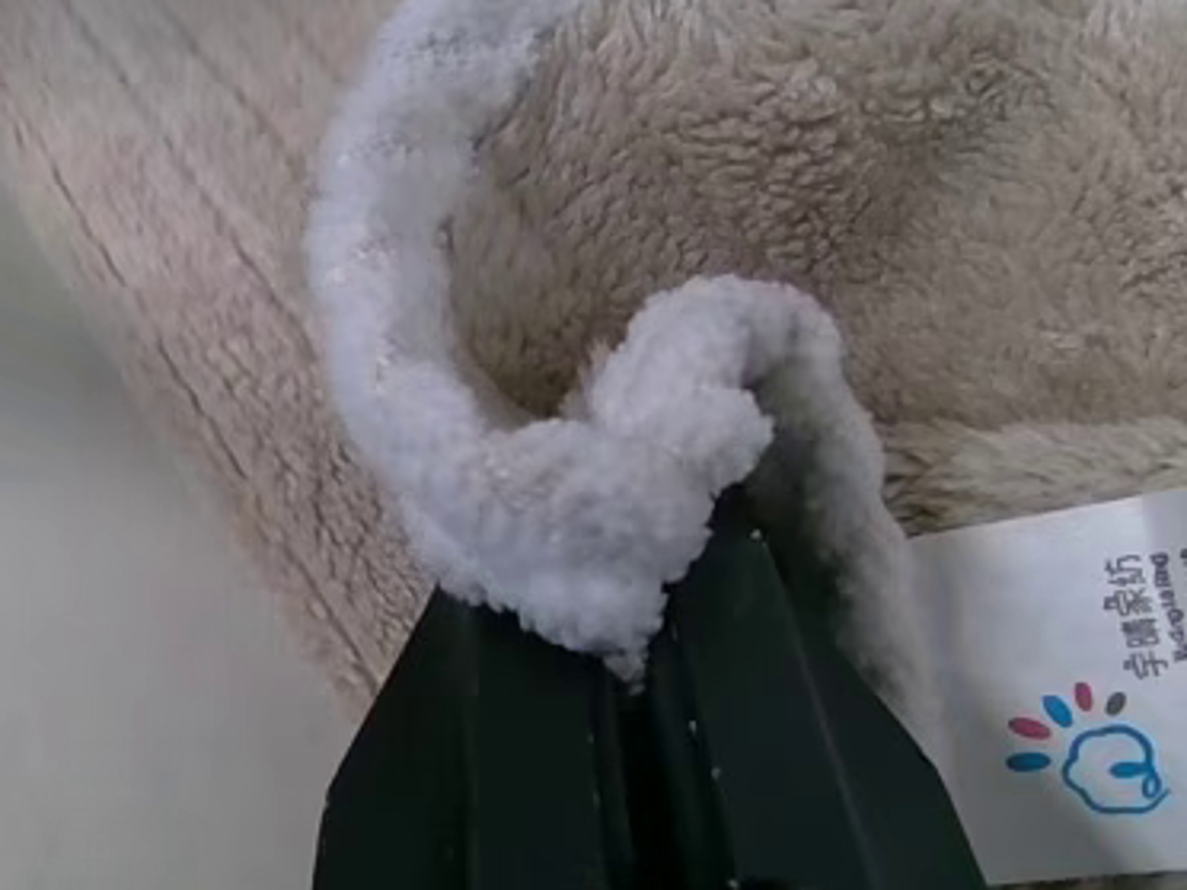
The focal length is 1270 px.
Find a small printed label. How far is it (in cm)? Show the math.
Position in the image: (1153, 697)
Edges: (1123, 499), (1178, 871)
Size in the image = √((1178 − 1123)² + (871 − 499)²) = 376 px
Actual size ≈ 2.6 cm
Distance = focal length × actual size ÷ size in the image = 1270 × 2.6 ÷ 376 = 8.8 cm
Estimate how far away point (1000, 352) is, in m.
0.10
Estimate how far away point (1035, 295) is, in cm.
10.2
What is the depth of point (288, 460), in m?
0.12
